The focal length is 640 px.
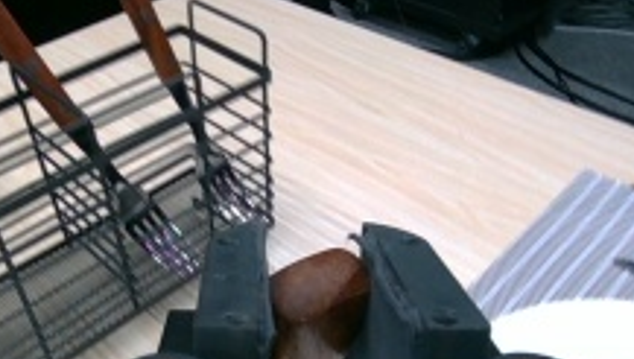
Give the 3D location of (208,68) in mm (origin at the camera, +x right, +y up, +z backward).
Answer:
(-103, 104, -601)

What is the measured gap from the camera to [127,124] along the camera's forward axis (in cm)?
53.0

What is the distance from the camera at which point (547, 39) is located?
199.9cm

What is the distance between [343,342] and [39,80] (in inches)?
9.86

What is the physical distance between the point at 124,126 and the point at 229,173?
0.598ft

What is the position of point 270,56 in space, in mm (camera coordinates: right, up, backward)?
(-46, 116, -619)

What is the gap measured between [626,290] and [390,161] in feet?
0.590

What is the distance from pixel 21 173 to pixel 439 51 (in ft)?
5.236

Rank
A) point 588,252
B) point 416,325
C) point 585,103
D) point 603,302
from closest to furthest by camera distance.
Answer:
point 416,325 < point 603,302 < point 588,252 < point 585,103

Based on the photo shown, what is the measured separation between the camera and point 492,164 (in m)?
0.483

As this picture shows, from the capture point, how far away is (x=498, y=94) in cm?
56.4

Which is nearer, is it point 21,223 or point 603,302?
point 603,302

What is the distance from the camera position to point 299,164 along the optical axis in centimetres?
48.2

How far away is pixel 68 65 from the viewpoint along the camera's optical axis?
0.612 m

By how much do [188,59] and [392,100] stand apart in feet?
0.674

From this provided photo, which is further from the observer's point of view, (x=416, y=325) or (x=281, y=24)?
(x=281, y=24)

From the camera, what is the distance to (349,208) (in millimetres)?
442

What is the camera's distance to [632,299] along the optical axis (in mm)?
379

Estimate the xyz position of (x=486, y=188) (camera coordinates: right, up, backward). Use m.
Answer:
(0.118, -0.007, -0.462)

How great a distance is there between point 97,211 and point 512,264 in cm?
25.9

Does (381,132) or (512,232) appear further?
(381,132)

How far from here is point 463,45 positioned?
75.60 inches

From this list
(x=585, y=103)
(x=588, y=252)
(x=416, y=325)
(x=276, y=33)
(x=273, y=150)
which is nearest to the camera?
(x=416, y=325)
